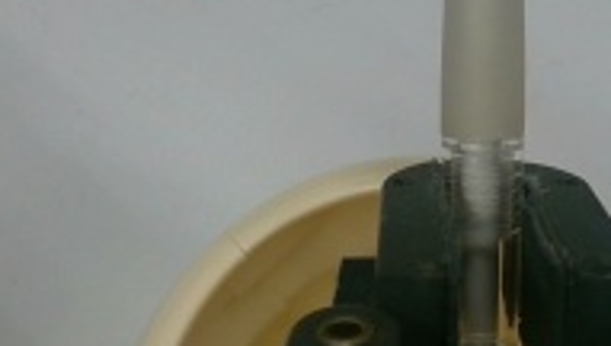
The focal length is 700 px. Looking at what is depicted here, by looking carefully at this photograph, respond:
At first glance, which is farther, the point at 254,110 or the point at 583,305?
the point at 254,110

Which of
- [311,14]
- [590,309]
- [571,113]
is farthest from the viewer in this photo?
[311,14]

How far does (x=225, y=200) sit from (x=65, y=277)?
0.058 metres

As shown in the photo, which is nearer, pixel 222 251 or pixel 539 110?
pixel 222 251

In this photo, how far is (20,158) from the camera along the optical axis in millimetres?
278

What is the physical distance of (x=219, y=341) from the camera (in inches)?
5.10

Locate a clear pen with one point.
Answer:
[484, 24]

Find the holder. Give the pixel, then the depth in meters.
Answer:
(206, 293), 0.122 meters

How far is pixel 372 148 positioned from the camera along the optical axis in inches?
9.58

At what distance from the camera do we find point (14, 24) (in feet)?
1.036

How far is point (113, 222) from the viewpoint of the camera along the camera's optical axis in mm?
254

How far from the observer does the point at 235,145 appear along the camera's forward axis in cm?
25.8

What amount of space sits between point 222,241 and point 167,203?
0.423ft

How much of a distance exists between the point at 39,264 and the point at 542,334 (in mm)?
208

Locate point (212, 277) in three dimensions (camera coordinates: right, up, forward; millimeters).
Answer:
(-15, -18, 123)

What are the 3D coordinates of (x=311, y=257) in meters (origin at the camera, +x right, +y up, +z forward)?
(0.002, -0.015, 0.126)

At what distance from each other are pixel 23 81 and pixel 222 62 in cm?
8.1

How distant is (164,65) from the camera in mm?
285

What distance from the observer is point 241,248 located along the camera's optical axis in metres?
0.124
